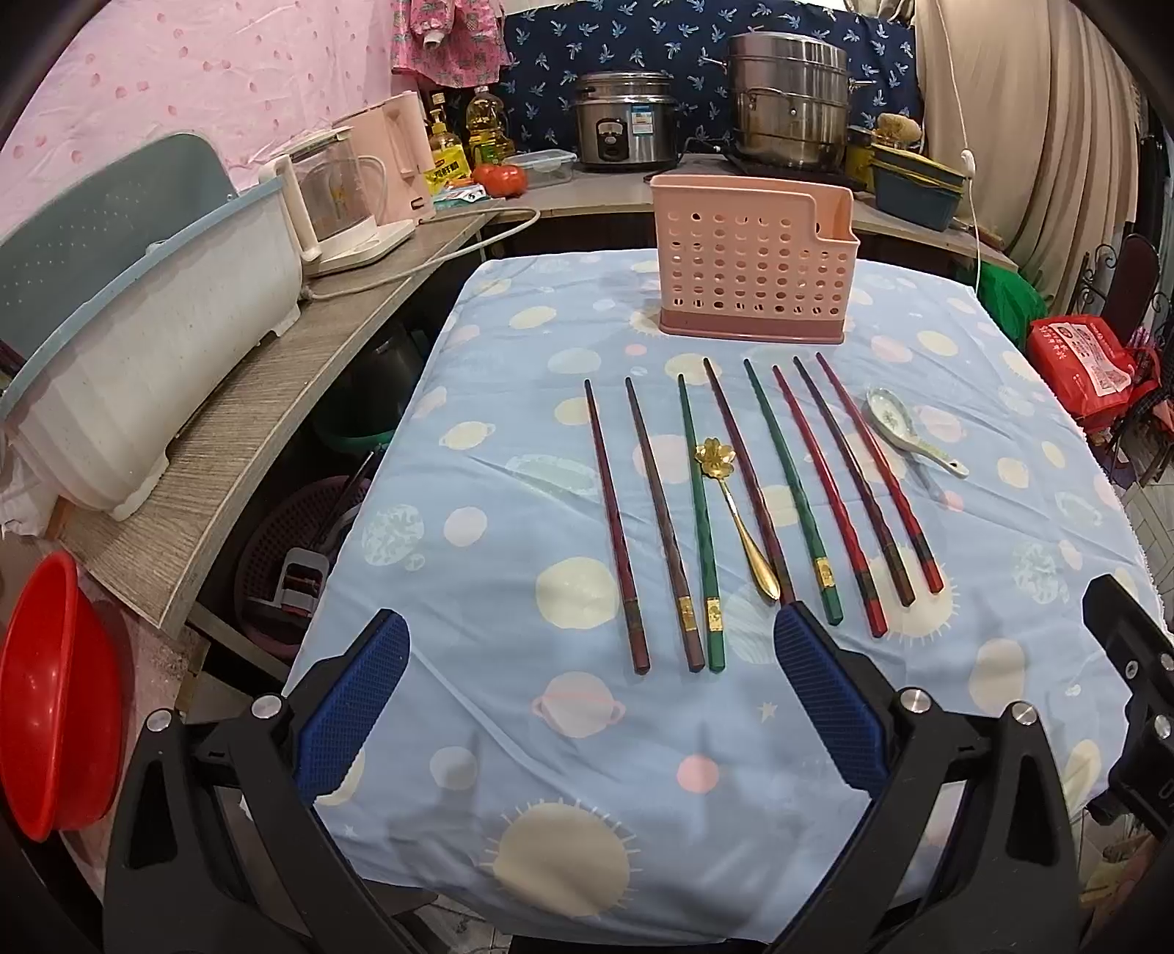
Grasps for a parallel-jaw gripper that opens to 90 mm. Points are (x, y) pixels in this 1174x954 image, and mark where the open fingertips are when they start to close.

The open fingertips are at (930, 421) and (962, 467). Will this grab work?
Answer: No

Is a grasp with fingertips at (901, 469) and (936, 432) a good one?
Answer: Yes

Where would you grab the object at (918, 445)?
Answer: [[895, 421], [920, 469]]

